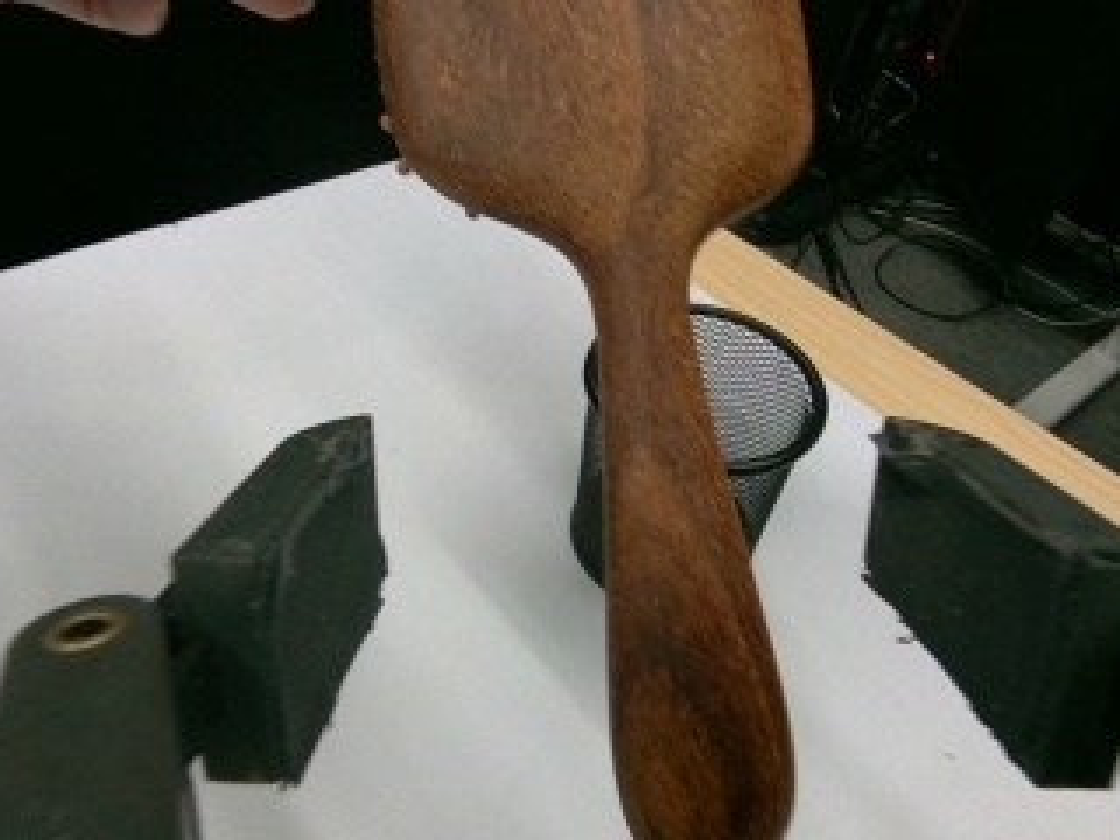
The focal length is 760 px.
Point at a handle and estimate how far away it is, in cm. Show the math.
Pixel: (701, 729)
Opposite edges: (609, 554), (748, 546)
Apparent size = √((748 - 609)² + (554 - 546)²) = 139 px
Physical size ≈ 2.3 cm
Depth = focal length · physical size / apparent size = 760 · 2.3 / 139 = 12.6 cm
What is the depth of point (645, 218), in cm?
12.9
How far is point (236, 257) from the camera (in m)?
0.470
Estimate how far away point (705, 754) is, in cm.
11.9
